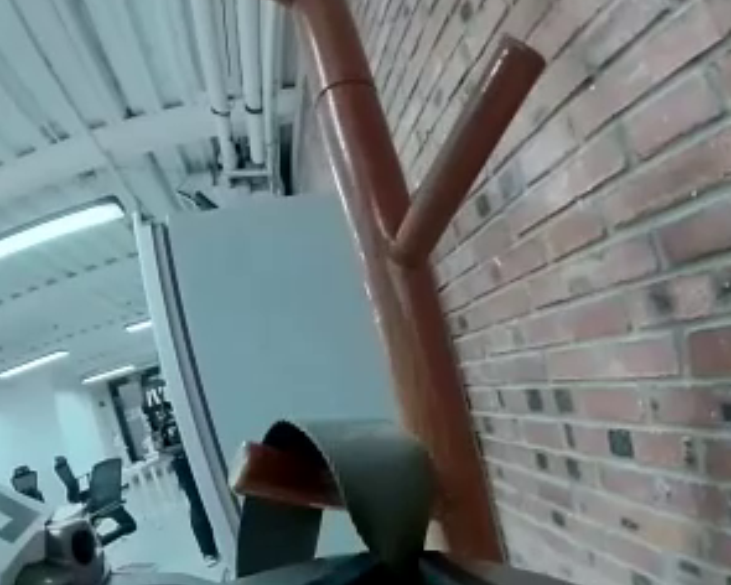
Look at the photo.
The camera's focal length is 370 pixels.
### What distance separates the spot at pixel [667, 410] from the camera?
33.2 cm

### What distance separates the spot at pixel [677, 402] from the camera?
31.9 cm

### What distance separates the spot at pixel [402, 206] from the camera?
17.0 cm

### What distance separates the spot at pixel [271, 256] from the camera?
76.4 cm

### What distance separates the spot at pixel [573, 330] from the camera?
47.5 cm

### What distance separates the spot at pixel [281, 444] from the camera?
11.6 cm

